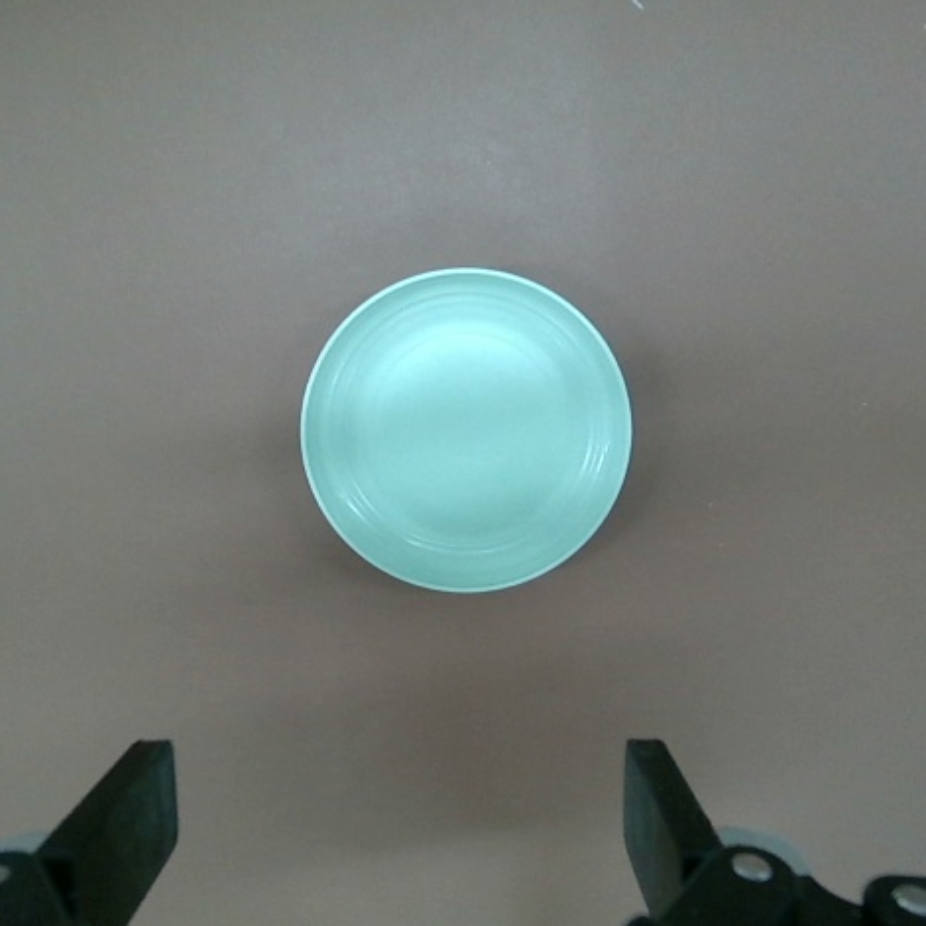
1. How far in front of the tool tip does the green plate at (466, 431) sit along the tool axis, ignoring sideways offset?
approximately 12 in
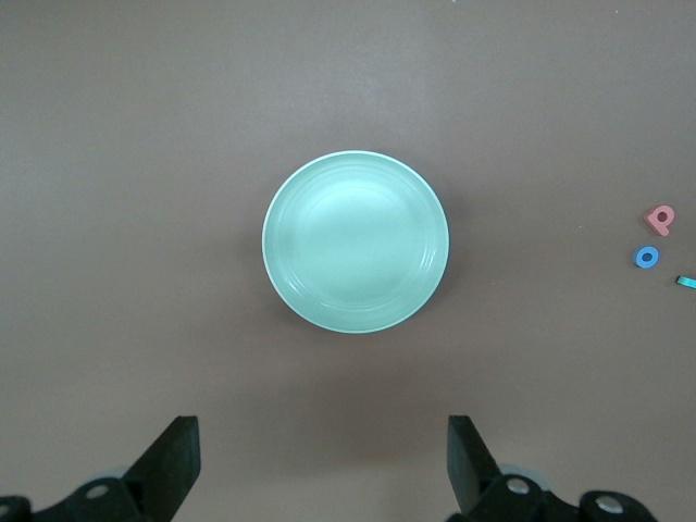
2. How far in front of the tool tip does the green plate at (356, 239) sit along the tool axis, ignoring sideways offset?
approximately 12 in
